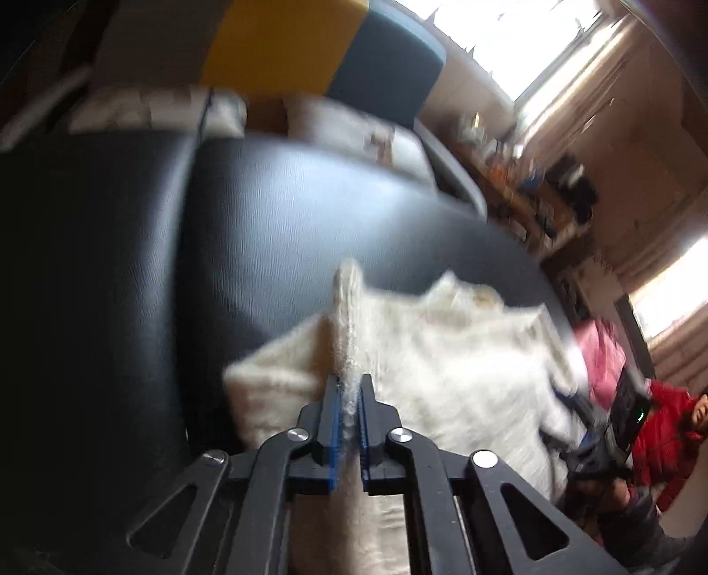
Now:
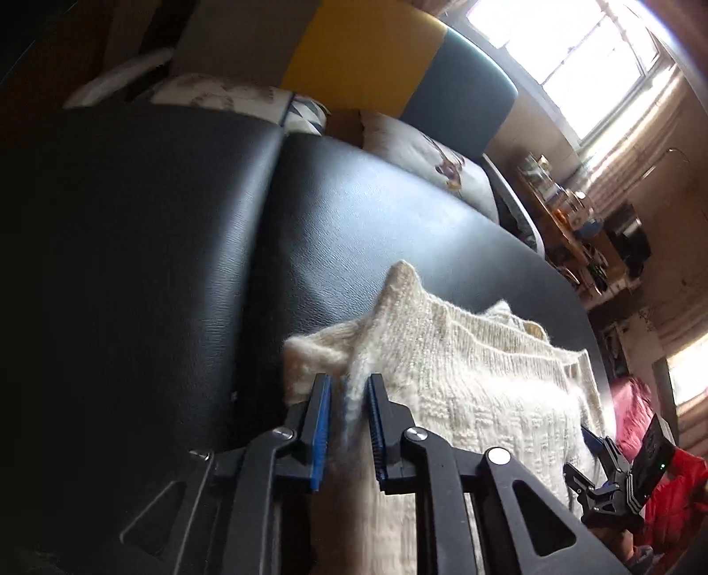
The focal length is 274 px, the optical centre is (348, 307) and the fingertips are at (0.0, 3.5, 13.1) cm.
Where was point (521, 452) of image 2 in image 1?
[494, 432]
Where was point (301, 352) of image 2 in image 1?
[245, 382]
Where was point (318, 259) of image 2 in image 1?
[244, 272]
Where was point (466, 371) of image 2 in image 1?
[423, 362]
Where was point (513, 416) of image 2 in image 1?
[478, 398]
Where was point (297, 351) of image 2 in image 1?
[240, 382]
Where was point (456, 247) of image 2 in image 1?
[392, 226]
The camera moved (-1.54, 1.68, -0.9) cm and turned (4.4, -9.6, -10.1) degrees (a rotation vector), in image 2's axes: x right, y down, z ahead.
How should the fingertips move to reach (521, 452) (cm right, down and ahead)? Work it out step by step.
Same point in image 1: (494, 432)
Lens distortion: too large to triangulate
Depth by eye ≈ 14.7 cm
Right of the camera ≈ 12.5 cm
Down from the camera ≈ 10.4 cm
From the fingertips = (right, down, depth) − fingertips = (12.5, 10.4, 14.7) − (0.0, 3.5, 13.1) = (12.5, 6.9, 1.6) cm
Between the fingers? no
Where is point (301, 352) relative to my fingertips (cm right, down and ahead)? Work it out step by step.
Same point in image 1: (245, 382)
Lens distortion: too large to triangulate
Depth by eye ≈ 13.9 cm
Right of the camera = (x − centre x) × depth / focal length = (301 − 348) × 13.9 / 274 = -2.4 cm
Down from the camera = (y − centre y) × depth / focal length = (352 − 307) × 13.9 / 274 = 2.3 cm
From the fingertips = (right, down, depth) − fingertips = (-2.4, 2.3, 13.9) − (0.0, 3.5, 13.1) = (-2.4, -1.2, 0.8) cm
Between the fingers? maybe
